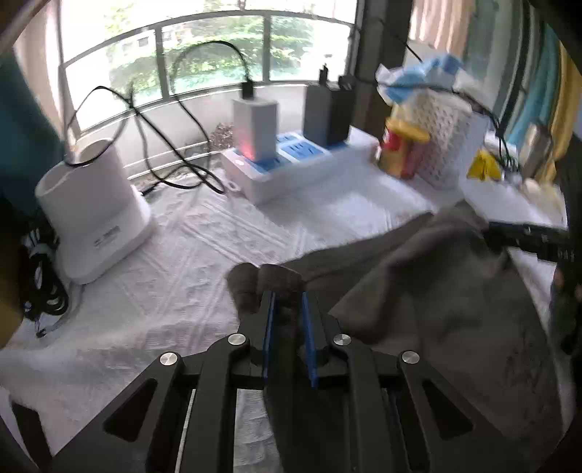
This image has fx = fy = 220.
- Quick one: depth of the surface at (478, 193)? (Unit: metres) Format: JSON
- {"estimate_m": 0.245}
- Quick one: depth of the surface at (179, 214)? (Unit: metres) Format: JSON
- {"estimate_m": 0.185}
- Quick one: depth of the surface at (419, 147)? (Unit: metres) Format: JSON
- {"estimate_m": 0.214}
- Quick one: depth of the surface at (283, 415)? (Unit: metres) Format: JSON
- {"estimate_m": 0.090}
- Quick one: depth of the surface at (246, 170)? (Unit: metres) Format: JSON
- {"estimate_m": 0.190}
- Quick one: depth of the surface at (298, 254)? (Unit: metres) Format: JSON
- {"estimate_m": 0.165}
